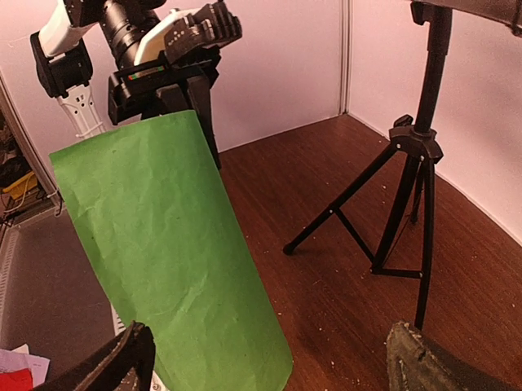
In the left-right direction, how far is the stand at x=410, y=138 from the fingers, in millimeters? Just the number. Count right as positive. +157
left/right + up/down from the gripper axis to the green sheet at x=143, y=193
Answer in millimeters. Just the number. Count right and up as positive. -65, +33
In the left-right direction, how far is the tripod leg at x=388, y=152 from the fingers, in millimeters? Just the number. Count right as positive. +143
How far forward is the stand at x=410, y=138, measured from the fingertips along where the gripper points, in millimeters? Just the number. 210
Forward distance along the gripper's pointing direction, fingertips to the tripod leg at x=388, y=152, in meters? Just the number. 0.233
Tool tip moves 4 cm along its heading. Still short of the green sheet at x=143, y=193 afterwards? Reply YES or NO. YES
